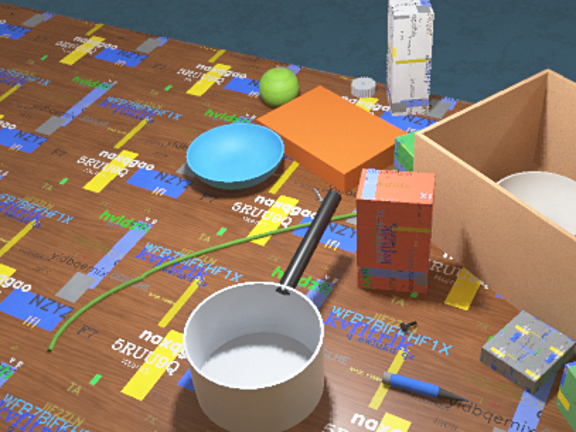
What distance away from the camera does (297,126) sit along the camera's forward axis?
141.0 cm

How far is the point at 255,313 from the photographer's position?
1.09m

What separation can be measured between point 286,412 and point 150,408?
181 mm

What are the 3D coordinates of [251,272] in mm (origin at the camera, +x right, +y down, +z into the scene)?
(-54, 83, 1204)

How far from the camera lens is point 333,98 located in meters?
1.47

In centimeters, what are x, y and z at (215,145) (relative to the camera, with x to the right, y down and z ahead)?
(-12.4, -12.1, 141.8)

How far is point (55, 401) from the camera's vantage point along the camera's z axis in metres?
1.05

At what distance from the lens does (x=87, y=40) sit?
1.78m

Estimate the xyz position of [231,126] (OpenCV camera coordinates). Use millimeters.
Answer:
(-98, -153, 1420)

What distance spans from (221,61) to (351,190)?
0.49 meters

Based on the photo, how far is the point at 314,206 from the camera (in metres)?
1.31

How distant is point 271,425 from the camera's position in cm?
97.8

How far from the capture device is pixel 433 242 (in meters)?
1.23

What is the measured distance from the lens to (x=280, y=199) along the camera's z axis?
1328 millimetres
